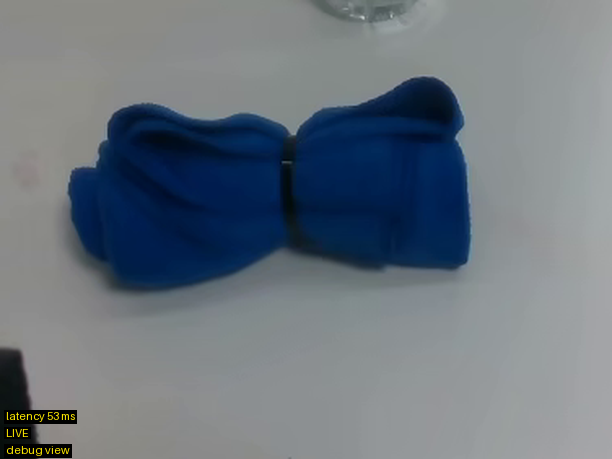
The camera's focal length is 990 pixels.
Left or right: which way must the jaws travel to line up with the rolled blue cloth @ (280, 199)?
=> Left
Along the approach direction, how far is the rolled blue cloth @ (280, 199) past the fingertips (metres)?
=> About 0.266 meters
